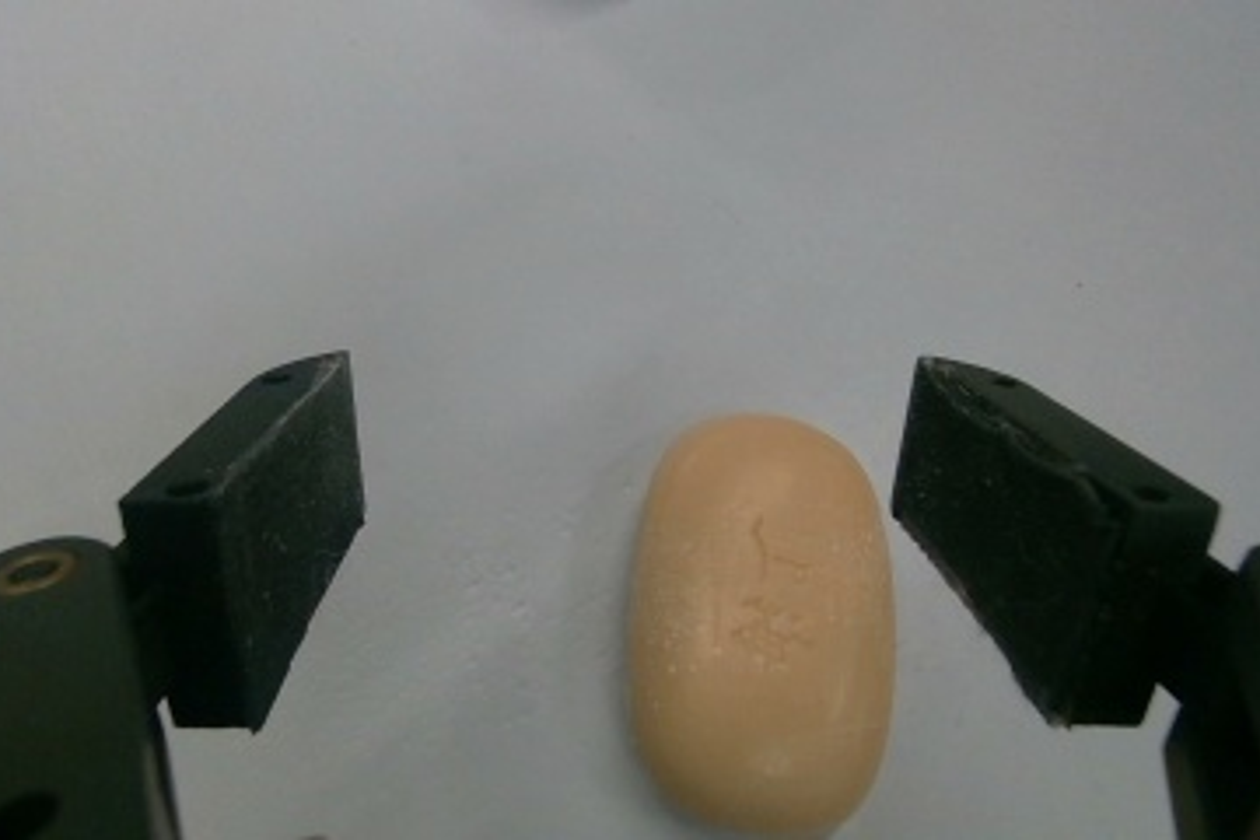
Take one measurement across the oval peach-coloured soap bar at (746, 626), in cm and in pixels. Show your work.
Real span ≈ 5.5 cm
Opposite edges: (631, 626), (890, 626)
Span in the image = 890 - 631 = 259 px
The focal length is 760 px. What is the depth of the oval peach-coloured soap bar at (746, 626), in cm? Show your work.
Depth = focal length × real span / span in the image = 760 × 5.5 / 259 = 16.1 cm
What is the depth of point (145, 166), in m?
0.236
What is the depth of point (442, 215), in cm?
23.1
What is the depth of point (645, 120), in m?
0.249
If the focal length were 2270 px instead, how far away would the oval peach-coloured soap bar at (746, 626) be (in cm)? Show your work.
Depth = focal length × real span / span in the image = 2270 × 5.5 / 259 = 48.2 cm
